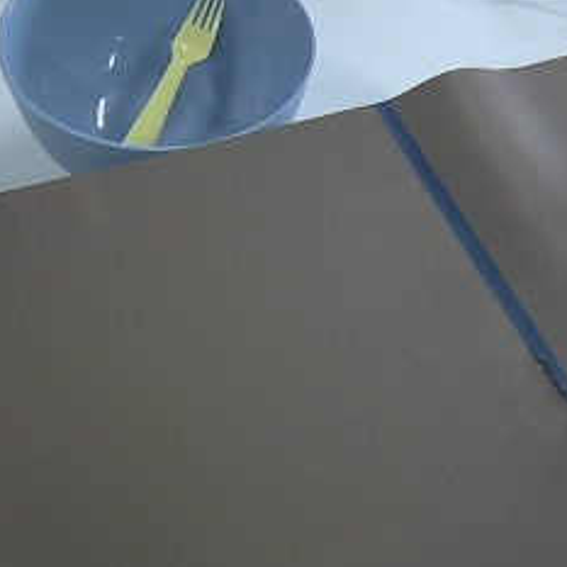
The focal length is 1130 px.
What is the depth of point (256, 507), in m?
0.519
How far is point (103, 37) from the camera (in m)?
0.752
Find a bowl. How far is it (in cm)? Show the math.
Pixel: (86, 32)
Edges: (6, 79), (302, 9)
Size in pixels = √((302 − 6)² + (79 − 9)²) = 304 px
Actual size ≈ 19.3 cm
Depth = focal length × actual size ÷ size in pixels = 1130 × 19.3 ÷ 304 = 71.7 cm
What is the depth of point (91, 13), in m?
0.745
